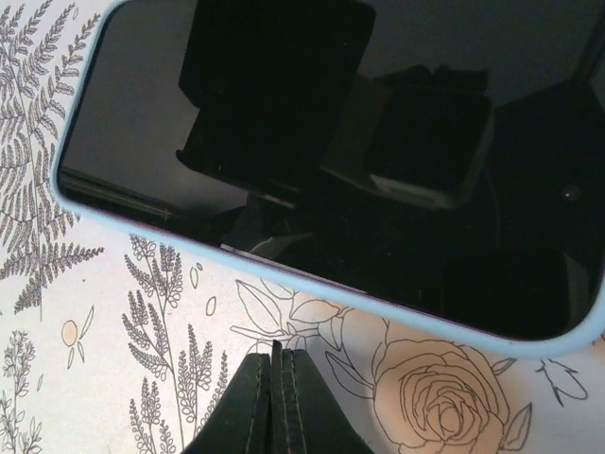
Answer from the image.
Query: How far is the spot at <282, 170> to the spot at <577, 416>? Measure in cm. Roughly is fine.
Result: 8
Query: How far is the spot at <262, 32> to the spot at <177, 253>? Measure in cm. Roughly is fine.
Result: 7
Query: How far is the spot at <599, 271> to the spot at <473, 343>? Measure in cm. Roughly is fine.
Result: 3
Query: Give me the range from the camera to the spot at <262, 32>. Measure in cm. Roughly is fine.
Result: 12
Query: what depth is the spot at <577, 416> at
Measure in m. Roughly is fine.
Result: 0.08
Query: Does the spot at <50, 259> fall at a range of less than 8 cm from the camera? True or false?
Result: False
